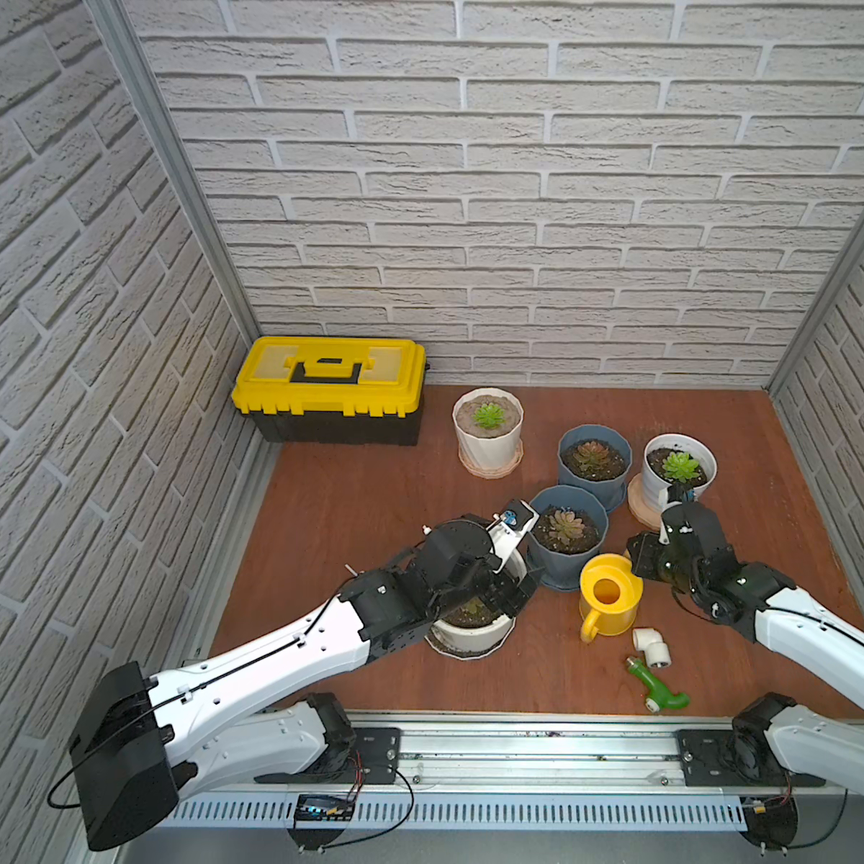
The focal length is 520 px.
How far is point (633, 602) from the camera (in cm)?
77.9
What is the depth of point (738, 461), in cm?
110.4
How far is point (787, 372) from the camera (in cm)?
119.6
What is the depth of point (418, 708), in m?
0.799
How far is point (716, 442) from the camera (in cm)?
113.5
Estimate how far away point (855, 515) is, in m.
0.990
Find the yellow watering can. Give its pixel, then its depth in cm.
(608, 601), 78.8 cm
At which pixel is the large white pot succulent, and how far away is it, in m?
(469, 631), 0.734 m
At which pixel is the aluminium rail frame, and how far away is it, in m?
(592, 775), 0.757 m
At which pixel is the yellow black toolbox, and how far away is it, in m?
(369, 392), 1.024 m
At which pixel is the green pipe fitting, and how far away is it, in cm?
(659, 695), 80.1 cm
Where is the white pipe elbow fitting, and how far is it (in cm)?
(657, 651), 82.6 cm
